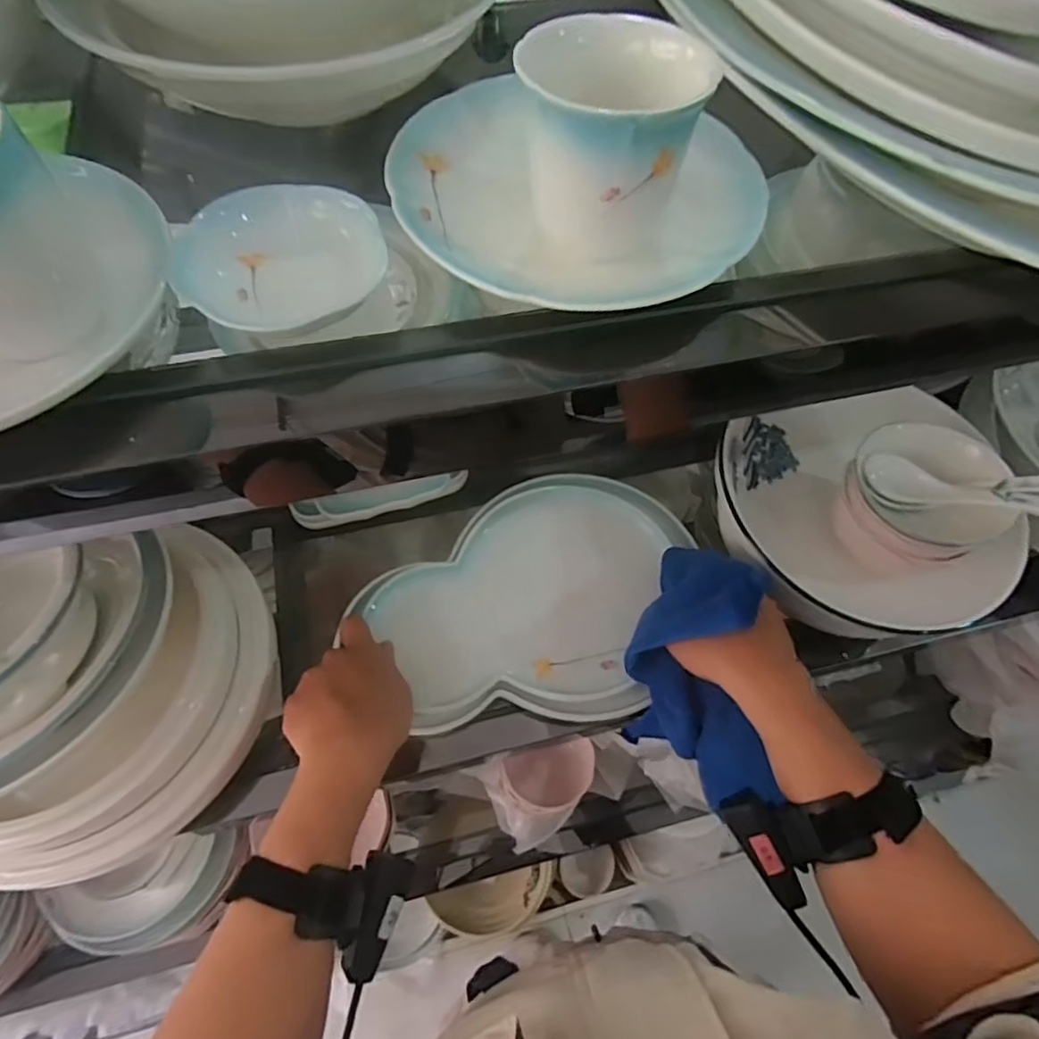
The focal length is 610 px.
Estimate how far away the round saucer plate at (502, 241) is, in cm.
31.5
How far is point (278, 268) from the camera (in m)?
0.268
